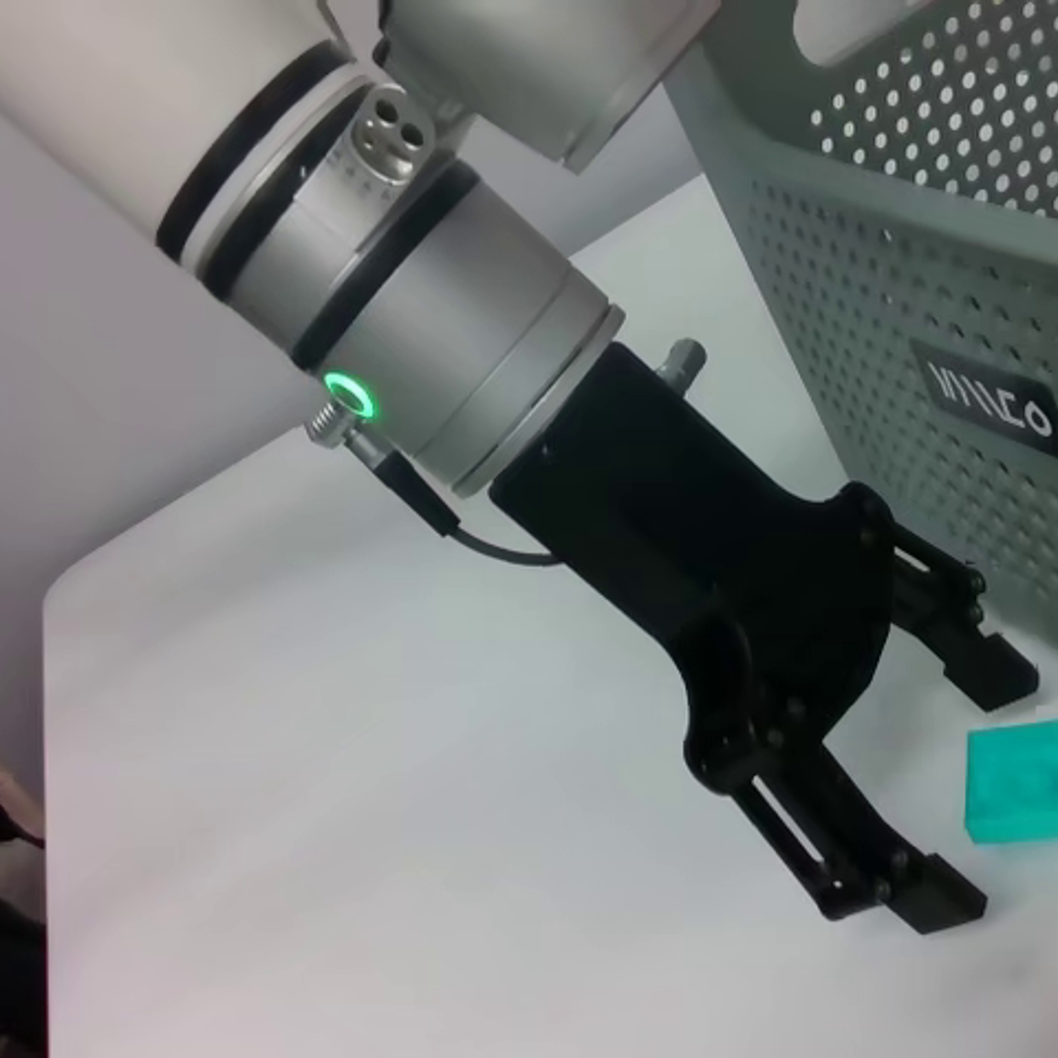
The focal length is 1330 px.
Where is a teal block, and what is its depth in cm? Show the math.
Position in the image: (1030, 783)
Edge pixels: (1023, 723), (1033, 840)
Size in pixels = √((1033 − 1023)² + (840 − 723)²) = 117 px
Actual size ≈ 3.1 cm
Distance from the camera = focal length × actual size / size in pixels = 1330 × 3.1 / 117 = 35.2 cm
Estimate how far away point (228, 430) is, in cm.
76.9
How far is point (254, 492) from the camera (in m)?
0.71
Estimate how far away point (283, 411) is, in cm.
78.0
